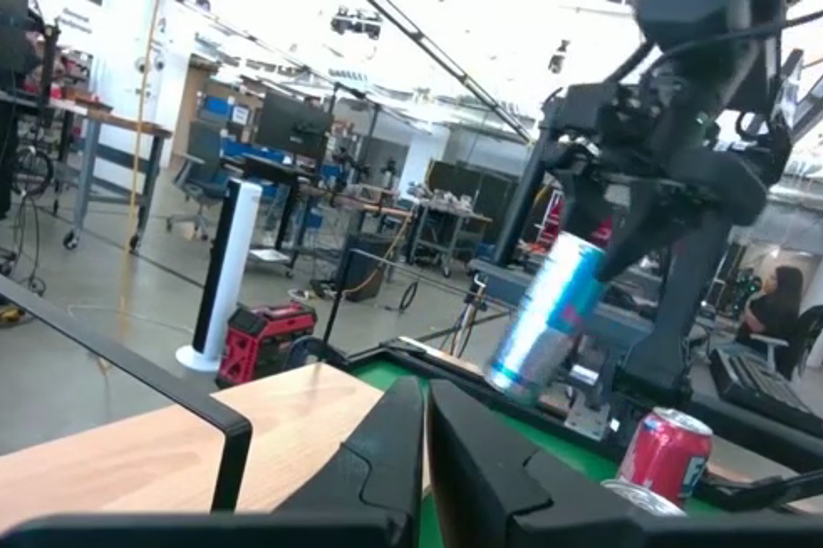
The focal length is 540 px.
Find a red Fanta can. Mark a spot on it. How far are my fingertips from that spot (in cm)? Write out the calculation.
Where the fingertips would meet: at (425, 401), depth ≈ 11.0 cm
Red Fanta can: at (669, 449), depth ≈ 50.1 cm
Ahead = object depth - fingertip depth = 50.1 - 11.0 = 39.1 cm
Right of the fingertips ≈ 26.4 cm
Down from the fingertips ≈ 11.4 cm
Total distance = sqrt(ahead^2 + right^2 + down^2) = sqrt(39.1^2 + 26.4^2 + 11.4^2) = 48.5 cm
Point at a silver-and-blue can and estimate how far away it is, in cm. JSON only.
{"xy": [562, 295], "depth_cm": 40.7}
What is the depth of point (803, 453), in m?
0.727
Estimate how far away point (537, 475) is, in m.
0.066
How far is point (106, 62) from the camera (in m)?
4.162
